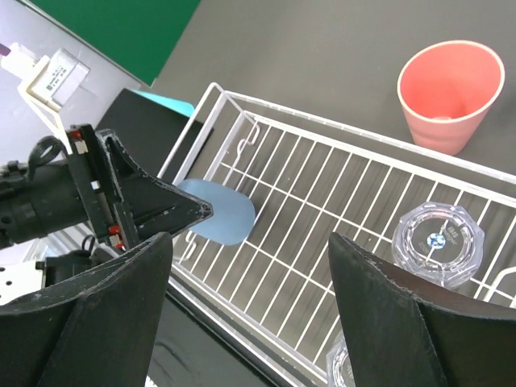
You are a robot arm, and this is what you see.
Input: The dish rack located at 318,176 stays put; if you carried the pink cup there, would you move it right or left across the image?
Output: left
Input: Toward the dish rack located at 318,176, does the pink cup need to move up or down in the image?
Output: down
